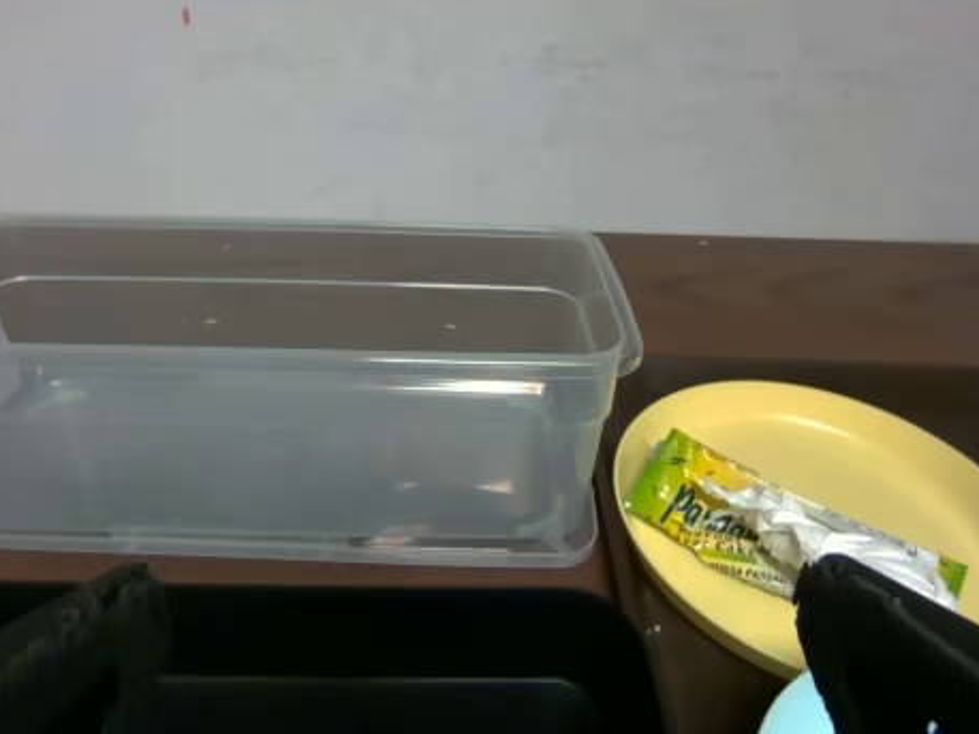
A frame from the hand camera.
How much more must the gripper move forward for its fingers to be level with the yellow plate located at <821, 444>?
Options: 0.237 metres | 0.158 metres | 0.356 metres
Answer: 0.237 metres
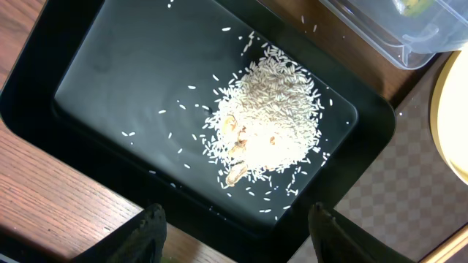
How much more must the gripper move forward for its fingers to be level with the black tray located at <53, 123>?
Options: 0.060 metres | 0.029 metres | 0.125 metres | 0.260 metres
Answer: 0.125 metres
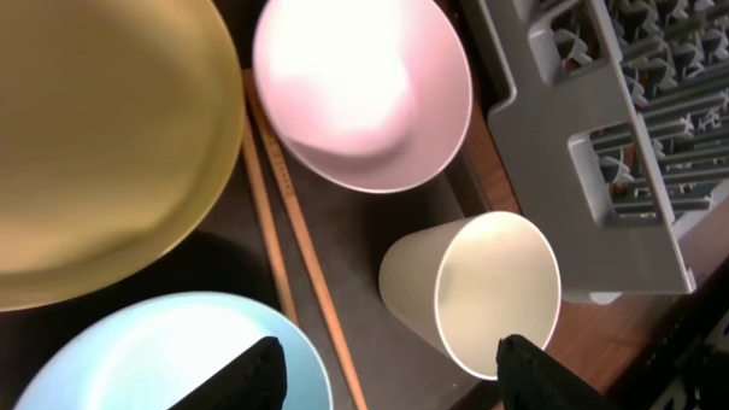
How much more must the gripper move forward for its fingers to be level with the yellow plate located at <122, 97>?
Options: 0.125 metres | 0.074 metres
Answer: 0.125 metres
